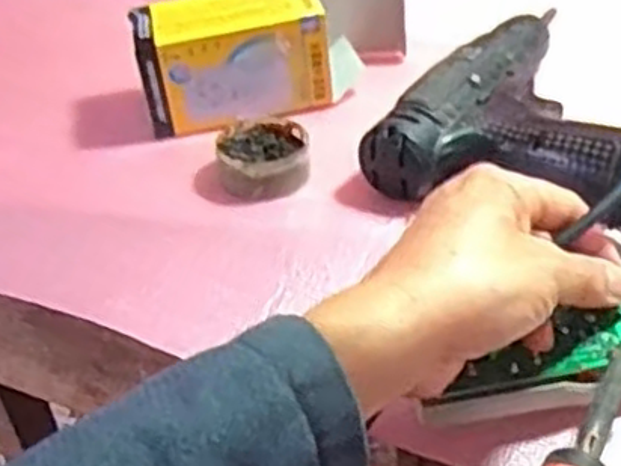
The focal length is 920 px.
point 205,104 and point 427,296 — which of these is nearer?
point 427,296

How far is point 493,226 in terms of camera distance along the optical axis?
36.5 centimetres

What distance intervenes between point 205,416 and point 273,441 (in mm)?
24

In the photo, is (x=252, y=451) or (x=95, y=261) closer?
(x=252, y=451)

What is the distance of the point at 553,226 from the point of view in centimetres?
40.6

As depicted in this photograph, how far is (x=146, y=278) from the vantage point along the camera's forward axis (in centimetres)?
49.1

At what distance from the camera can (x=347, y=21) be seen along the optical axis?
62.4 centimetres

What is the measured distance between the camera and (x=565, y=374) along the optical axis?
402 millimetres

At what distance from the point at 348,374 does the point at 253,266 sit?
175 millimetres

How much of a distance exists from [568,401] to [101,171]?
0.318 metres

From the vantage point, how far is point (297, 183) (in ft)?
1.742

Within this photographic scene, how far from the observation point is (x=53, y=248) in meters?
0.506

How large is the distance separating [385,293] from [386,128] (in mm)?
182

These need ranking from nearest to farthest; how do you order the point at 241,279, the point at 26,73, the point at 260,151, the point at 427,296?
the point at 427,296, the point at 241,279, the point at 260,151, the point at 26,73

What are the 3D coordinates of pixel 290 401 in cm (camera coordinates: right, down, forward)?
(-0.7, 5.7, 31.2)

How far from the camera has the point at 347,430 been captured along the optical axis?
0.325 metres

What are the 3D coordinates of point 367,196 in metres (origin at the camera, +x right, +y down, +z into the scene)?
(0.032, -0.021, 0.531)

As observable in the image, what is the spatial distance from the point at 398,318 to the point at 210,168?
0.824 ft

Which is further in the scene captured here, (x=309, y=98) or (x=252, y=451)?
(x=309, y=98)

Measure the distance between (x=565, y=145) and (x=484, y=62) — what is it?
0.096 meters

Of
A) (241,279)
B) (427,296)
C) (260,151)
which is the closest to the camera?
(427,296)

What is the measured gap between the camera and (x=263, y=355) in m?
0.317

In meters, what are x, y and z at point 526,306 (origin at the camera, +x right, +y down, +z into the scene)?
(0.082, 0.028, 0.353)
